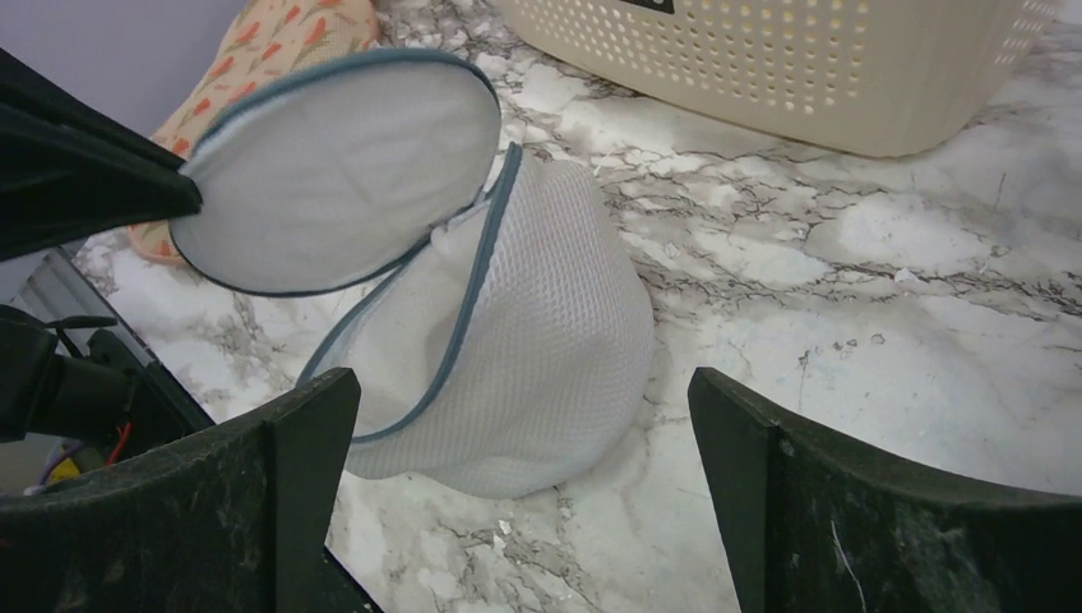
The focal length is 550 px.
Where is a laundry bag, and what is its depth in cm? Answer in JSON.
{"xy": [494, 344], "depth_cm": 23.1}
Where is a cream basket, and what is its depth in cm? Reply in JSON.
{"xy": [861, 77], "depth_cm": 25.7}
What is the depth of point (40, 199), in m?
0.187
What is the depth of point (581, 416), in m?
0.271
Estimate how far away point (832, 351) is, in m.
0.285
